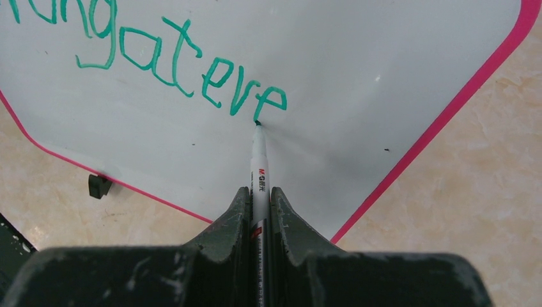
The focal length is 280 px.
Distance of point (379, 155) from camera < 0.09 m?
No

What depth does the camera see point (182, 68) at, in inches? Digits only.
6.8

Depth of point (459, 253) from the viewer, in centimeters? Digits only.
31.3

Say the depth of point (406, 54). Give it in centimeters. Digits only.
12.7

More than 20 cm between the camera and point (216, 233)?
No

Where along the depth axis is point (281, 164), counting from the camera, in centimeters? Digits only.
20.1

